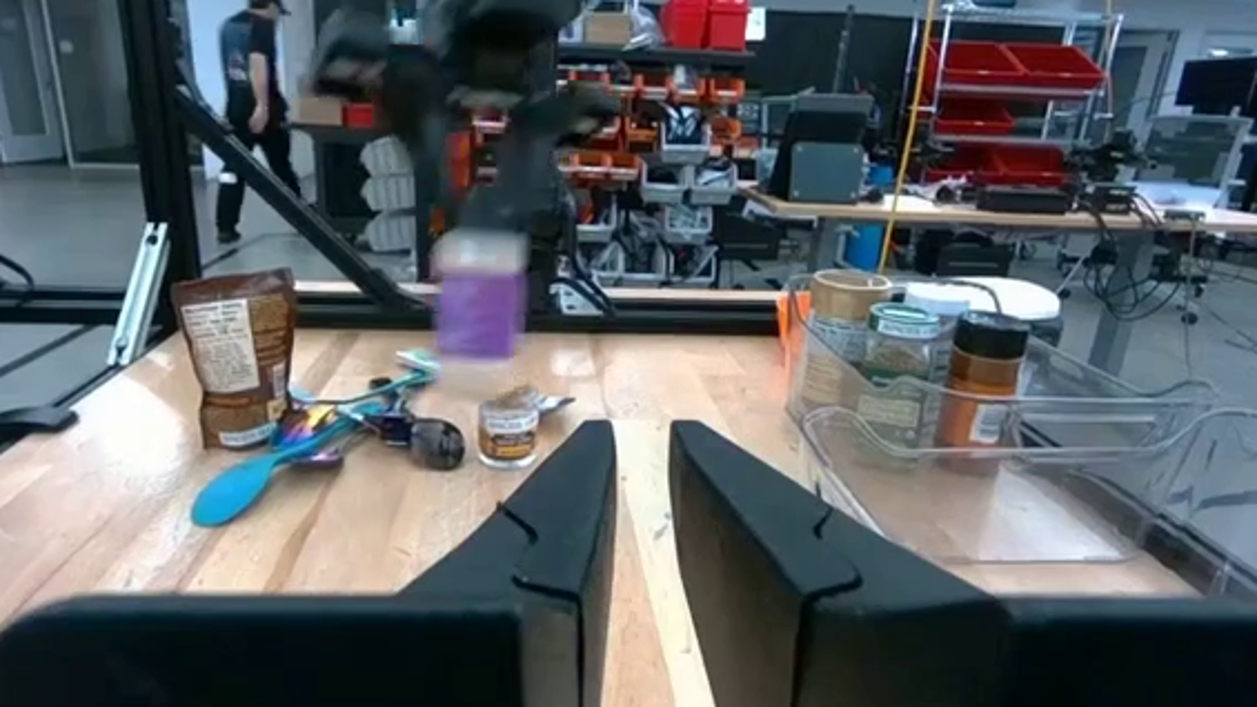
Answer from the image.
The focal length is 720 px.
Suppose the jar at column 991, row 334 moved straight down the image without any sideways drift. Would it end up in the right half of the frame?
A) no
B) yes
B
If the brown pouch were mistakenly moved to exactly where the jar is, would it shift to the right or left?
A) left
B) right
B
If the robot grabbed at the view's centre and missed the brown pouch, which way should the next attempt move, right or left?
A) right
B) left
B
